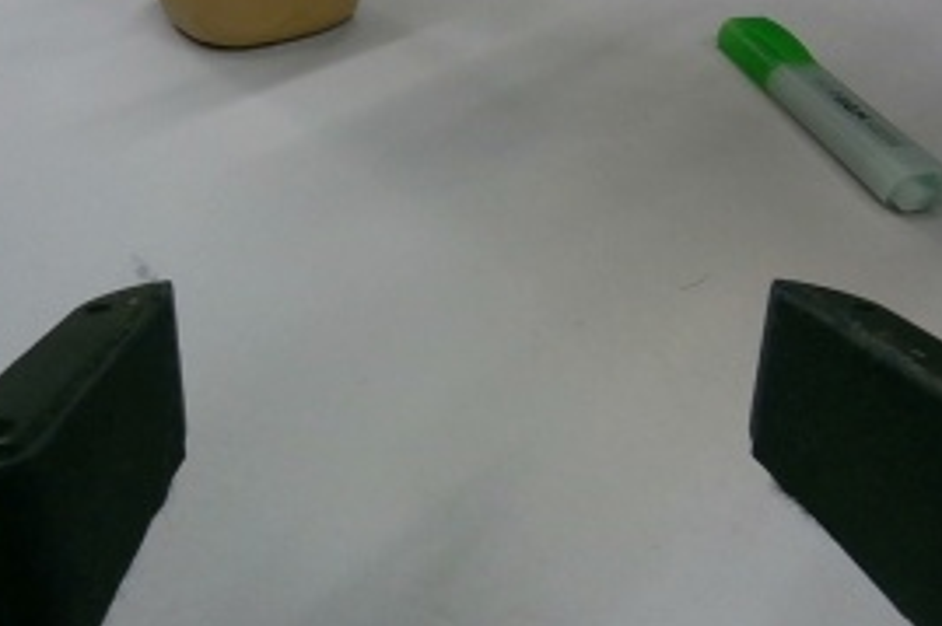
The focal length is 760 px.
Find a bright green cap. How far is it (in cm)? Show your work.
Pixel: (758, 43)
Opposite edges: (742, 69), (782, 30)
Apparent span = √((782 - 742)² + (69 - 30)²) = 56 px
Physical span ≈ 2.4 cm
Distance = focal length · physical span / apparent span = 760 · 2.4 / 56 = 32.6 cm
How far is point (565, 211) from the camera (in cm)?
25.1
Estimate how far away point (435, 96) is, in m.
0.292
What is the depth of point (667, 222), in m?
0.254
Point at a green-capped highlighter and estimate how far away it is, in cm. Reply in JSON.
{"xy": [901, 173], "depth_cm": 26.2}
